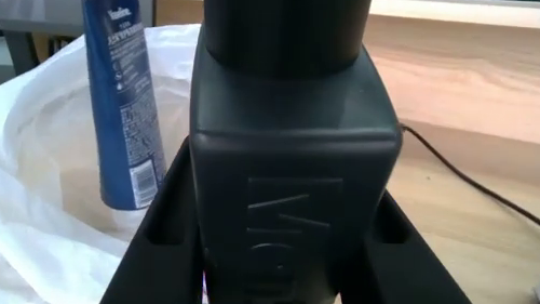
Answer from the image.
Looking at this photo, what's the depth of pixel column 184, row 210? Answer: Estimated at 8.8 centimeters.
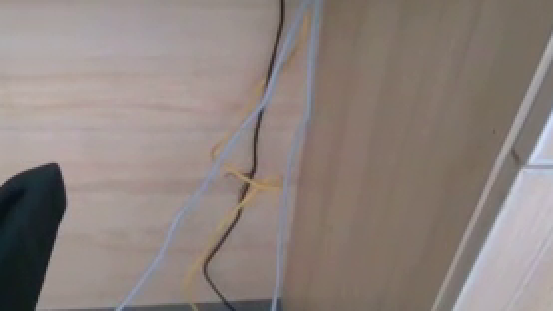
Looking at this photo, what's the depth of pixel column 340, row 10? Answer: Estimated at 71.7 centimeters.
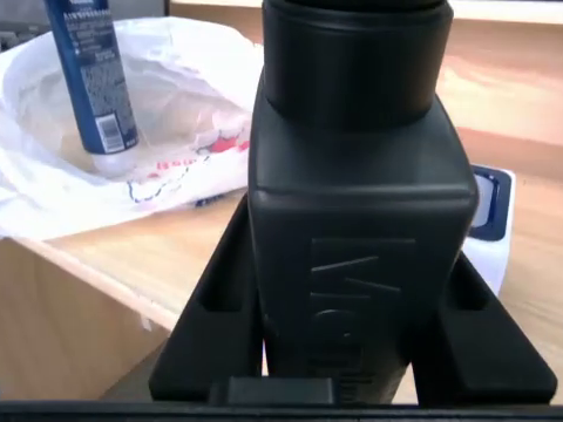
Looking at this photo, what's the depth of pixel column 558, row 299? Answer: Estimated at 26.5 centimeters.
